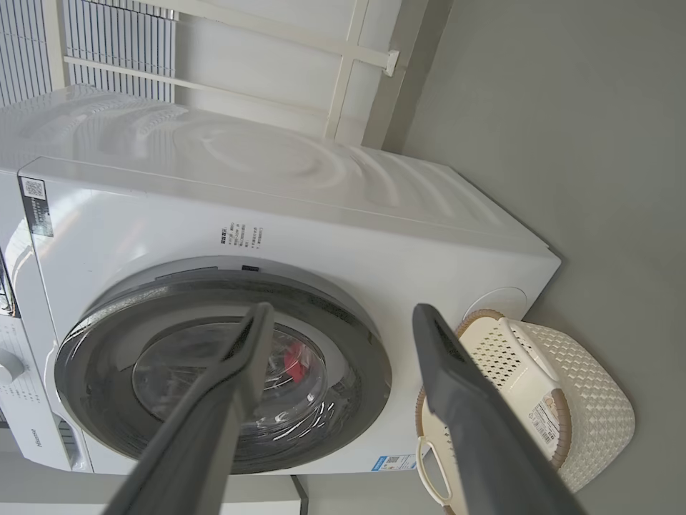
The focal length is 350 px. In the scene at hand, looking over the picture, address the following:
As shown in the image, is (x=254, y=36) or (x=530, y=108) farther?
(x=254, y=36)

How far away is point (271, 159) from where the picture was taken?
589mm

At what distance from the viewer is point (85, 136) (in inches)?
18.42

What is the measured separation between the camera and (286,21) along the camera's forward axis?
123.1 cm

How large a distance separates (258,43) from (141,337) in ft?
3.842

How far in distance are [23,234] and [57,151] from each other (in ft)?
0.349

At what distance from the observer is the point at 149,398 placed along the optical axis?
0.545 metres

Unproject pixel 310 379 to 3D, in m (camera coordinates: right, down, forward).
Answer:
(-0.065, 0.235, 0.656)

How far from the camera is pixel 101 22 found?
3.891 ft

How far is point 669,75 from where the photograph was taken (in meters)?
0.456

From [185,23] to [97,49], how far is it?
334mm

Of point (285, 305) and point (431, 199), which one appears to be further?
point (431, 199)

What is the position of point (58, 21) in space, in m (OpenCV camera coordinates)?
(-0.943, -0.783, 1.140)

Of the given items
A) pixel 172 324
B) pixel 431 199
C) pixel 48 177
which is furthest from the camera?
pixel 431 199

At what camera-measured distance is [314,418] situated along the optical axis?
0.615 m

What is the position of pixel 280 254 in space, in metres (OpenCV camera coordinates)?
(-0.081, -0.004, 0.445)

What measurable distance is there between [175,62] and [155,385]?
119.0 cm

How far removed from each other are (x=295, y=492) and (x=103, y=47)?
7.293 ft

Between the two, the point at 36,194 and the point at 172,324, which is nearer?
the point at 36,194

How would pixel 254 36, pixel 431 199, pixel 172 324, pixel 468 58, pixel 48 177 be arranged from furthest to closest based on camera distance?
pixel 254 36 → pixel 468 58 → pixel 431 199 → pixel 172 324 → pixel 48 177

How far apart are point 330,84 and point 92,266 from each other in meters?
1.171

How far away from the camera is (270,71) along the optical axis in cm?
130.8

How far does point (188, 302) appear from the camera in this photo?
1.335ft
